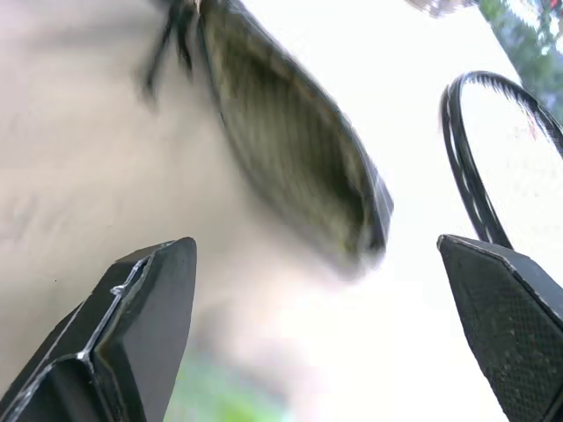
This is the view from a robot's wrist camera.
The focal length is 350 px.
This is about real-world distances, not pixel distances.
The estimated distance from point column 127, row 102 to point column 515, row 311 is 18 cm.
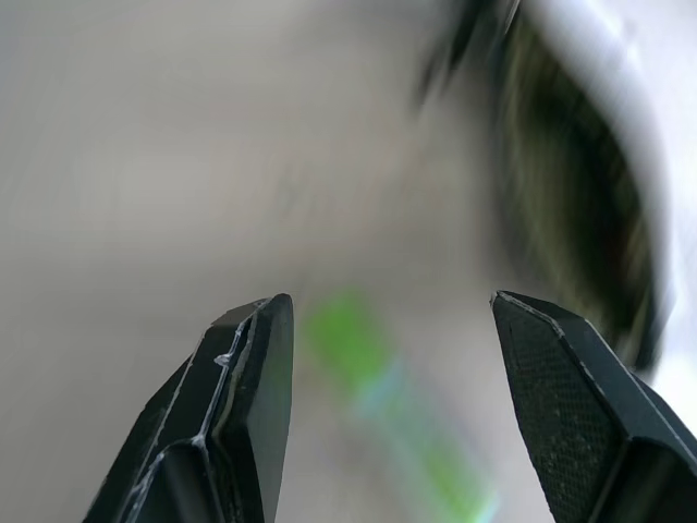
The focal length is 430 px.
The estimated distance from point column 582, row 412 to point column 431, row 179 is 12 cm.
